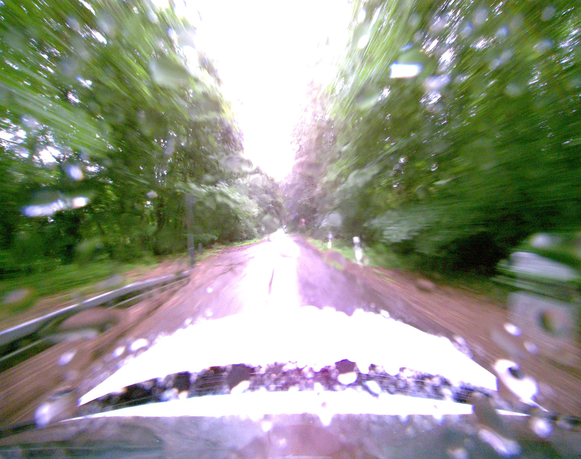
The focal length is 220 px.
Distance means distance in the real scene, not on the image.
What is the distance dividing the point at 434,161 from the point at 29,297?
439 inches

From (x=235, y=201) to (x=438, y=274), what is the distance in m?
10.2

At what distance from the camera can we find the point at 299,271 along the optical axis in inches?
311

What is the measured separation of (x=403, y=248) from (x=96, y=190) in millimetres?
17111

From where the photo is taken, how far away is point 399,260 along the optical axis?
29.9 feet

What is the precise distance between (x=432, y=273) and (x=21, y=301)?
10.7 m

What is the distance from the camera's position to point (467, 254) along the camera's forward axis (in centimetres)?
825

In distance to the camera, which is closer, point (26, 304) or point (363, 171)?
point (26, 304)

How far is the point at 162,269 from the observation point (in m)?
9.26

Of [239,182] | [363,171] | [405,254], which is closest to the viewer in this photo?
[363,171]

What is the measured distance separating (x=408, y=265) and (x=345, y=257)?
3.53 metres

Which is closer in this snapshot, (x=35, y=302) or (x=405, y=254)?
(x=35, y=302)

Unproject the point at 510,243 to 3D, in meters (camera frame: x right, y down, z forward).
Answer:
(8.02, 0.57, 8.06)

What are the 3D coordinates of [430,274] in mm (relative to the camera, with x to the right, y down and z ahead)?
(4188, 1417, 6723)

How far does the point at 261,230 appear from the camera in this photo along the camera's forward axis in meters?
54.1

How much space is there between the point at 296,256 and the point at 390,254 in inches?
196

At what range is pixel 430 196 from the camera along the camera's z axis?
6742 millimetres

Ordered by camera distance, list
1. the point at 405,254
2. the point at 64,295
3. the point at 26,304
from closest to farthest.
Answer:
1. the point at 26,304
2. the point at 64,295
3. the point at 405,254

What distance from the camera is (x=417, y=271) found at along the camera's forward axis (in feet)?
24.2

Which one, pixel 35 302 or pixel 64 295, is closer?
pixel 35 302

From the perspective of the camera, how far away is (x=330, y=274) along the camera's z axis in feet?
23.6

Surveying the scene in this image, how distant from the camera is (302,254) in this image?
13.1 m

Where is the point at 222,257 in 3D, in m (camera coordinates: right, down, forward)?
(-4.42, 1.77, 13.24)
